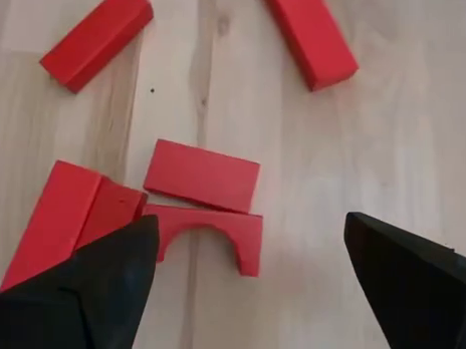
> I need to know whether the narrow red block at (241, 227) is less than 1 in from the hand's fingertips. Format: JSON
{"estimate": false}
